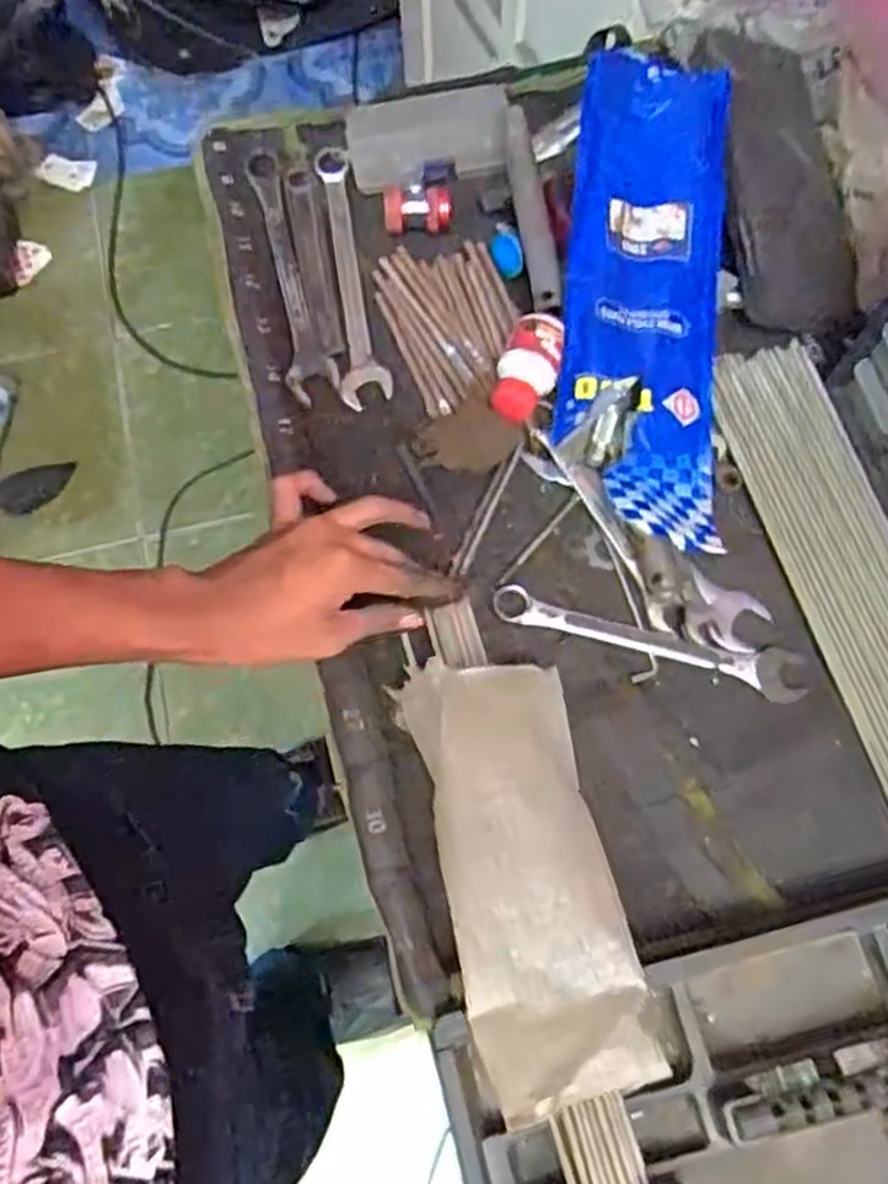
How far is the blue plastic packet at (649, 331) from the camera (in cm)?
57.3
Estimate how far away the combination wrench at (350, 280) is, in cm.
63.5
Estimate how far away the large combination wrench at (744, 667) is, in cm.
54.7
